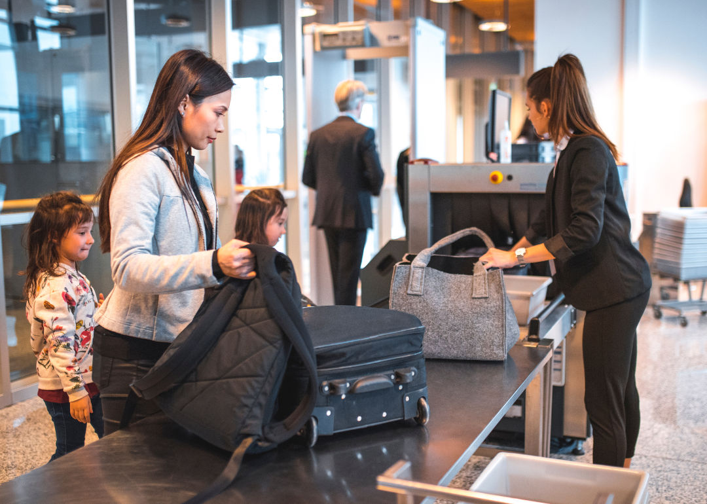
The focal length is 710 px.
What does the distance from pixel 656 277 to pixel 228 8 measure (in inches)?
169

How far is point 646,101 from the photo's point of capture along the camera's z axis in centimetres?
652

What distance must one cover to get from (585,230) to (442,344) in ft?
1.65

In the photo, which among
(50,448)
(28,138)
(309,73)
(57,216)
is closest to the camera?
(57,216)

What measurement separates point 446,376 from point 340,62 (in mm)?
3885

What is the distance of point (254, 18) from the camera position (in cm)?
543

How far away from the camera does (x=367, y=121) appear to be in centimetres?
852

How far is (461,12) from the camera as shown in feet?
35.4

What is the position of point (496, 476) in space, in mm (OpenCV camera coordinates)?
(306, 480, 1511)

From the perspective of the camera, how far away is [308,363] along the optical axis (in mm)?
1134

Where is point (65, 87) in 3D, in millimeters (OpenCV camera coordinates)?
(-1565, -896, 3838)

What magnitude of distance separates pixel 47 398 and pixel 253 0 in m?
4.04

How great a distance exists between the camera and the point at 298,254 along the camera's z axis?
18.6 feet

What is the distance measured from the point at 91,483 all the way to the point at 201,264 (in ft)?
1.27

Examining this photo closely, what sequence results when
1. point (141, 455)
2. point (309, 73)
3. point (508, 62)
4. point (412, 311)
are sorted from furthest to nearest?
1. point (508, 62)
2. point (309, 73)
3. point (412, 311)
4. point (141, 455)

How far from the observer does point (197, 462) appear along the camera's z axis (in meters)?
1.17

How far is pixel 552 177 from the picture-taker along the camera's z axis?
2.08 metres

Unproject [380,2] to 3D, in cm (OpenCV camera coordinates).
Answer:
(29, -276, 781)

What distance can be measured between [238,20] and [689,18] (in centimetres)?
408

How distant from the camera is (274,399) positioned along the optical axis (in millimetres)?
1135

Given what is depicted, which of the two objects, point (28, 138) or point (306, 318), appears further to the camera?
point (28, 138)

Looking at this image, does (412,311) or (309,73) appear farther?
(309,73)

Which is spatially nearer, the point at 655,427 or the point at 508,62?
the point at 655,427
